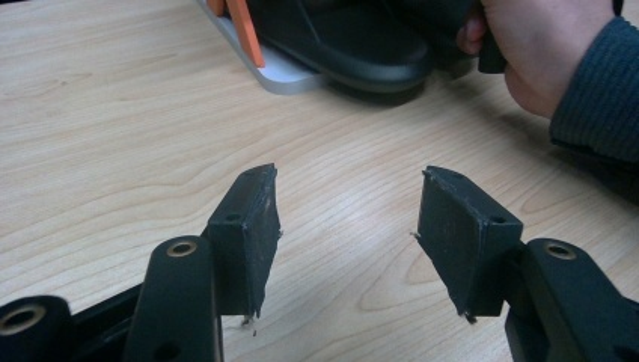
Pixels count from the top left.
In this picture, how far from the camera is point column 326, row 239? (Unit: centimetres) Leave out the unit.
18.0
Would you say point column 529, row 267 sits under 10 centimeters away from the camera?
yes
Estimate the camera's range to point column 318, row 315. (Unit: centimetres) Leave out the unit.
15.3
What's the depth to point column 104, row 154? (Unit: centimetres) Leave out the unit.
21.8
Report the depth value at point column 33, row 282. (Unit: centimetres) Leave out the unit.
16.1
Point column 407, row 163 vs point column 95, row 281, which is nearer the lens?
point column 95, row 281
